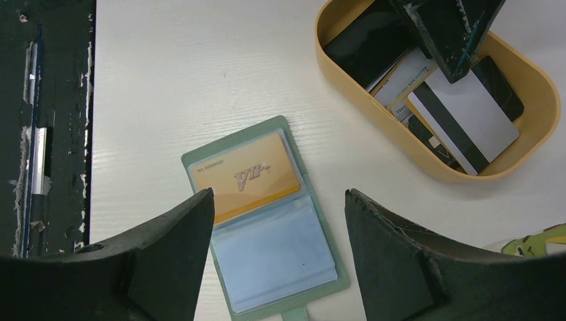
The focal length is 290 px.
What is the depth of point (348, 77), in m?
0.23
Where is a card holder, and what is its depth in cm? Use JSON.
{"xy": [277, 261], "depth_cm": 24.1}
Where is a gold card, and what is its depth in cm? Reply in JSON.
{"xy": [250, 175], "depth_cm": 25.4}
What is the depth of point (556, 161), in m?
0.23
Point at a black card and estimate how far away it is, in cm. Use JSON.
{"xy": [374, 40], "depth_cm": 25.2}
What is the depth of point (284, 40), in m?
0.28
